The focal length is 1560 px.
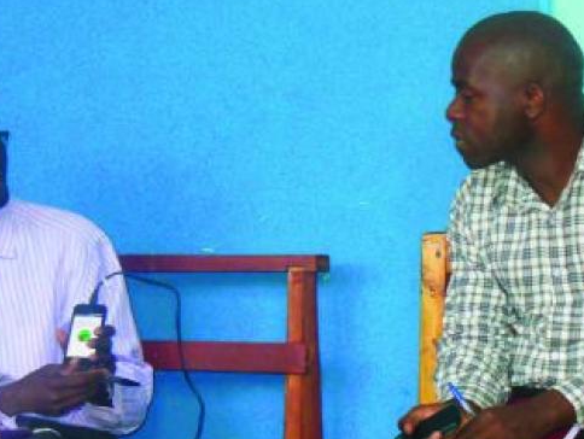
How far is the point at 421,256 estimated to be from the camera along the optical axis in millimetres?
3043

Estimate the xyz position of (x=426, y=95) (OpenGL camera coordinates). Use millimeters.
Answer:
(268, 246, -3132)

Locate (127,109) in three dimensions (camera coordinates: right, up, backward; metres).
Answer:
(-0.36, 0.24, -3.45)

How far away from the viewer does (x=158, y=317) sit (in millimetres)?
3421

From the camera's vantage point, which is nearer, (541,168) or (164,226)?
(541,168)

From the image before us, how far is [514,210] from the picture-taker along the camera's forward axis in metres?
2.73

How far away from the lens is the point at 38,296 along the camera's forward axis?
3.17 metres

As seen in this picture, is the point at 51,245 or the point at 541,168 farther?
the point at 51,245

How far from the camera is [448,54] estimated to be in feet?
10.2

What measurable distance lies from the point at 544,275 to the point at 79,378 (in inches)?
34.6

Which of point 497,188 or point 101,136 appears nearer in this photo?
point 497,188

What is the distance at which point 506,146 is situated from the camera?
8.76ft

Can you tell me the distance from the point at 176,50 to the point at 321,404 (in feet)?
2.73

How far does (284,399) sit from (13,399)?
59 centimetres

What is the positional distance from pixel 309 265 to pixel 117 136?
2.00ft

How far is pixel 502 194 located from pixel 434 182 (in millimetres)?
381

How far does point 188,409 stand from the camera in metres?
3.38

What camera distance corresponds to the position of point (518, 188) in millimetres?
2740

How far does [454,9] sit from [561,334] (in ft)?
2.49

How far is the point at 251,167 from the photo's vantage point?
3306 mm

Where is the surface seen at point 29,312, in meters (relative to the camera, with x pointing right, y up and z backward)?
(-0.54, -0.19, -3.16)
